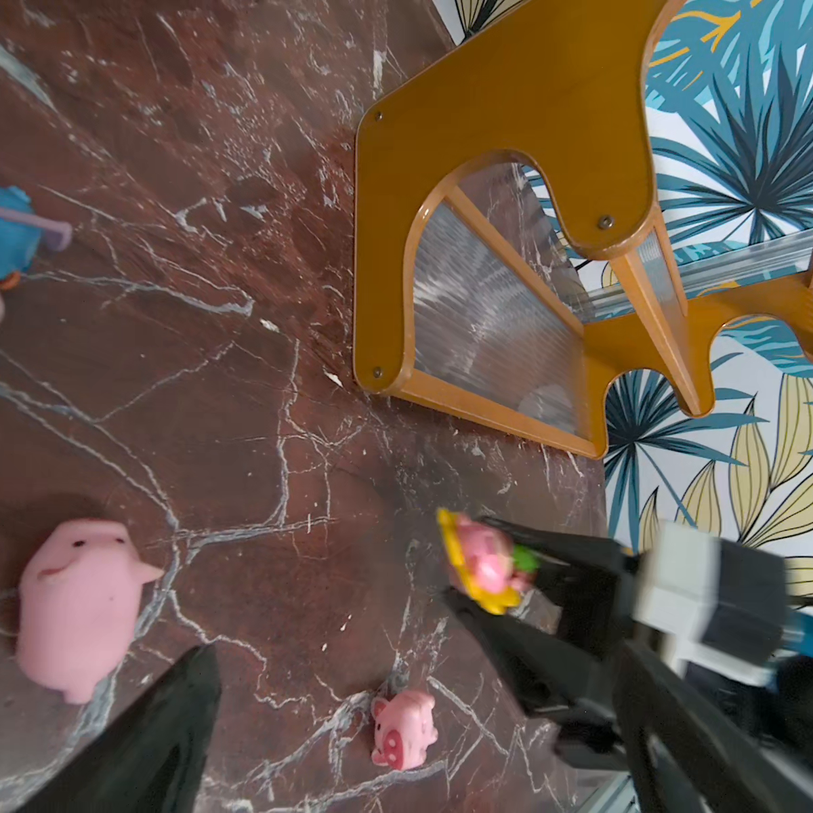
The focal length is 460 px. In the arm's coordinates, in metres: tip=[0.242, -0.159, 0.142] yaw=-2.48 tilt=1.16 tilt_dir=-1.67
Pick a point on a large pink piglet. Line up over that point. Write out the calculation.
Large pink piglet: at (75, 604)
Going straight down, the gripper lands at: (139, 615)
Gap right in the picture: about -0.020 m
Gap up in the picture: about 0.005 m
Picture right, in the arm's axes = (cos(yaw), sin(yaw)) = (cos(-2.48), sin(-2.48)) = (-0.789, -0.614)
Picture up, in the arm's axes = (-sin(yaw), cos(yaw)) = (0.614, -0.789)
Move = gap right * picture right + gap up * picture up = -0.020 * (-0.789, -0.614) + 0.005 * (0.614, -0.789) = (0.019, 0.008) m
New position = tip + move = (0.242, -0.159) + (0.019, 0.008) = (0.261, -0.151) m
Length of the move = sqrt(0.019^2 + 0.008^2) = 0.021 m
Lined up before the move (within 0.02 m)? 0.021 >= 0.02, so no
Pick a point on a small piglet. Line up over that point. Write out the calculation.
Small piglet: at (404, 730)
Going straight down, the gripper lands at: (139, 615)
Gap right in the picture: about 0.141 m
Gap up in the picture: about -0.071 m
Picture right, in the arm's axes = (cos(yaw), sin(yaw)) = (cos(-2.48), sin(-2.48)) = (-0.789, -0.614)
Picture up, in the arm's axes = (-sin(yaw), cos(yaw)) = (0.614, -0.789)
Move = gap right * picture right + gap up * picture up = 0.141 * (-0.789, -0.614) + (-0.071) * (0.614, -0.789) = (-0.155, -0.031) m
New position = tip + move = (0.242, -0.159) + (-0.155, -0.031) = (0.087, -0.190) m
Length of the move = sqrt((-0.155)^2 + (-0.031)^2) = 0.158 m
Lined up before the move (within 0.02 m)? 0.158 >= 0.02, so no
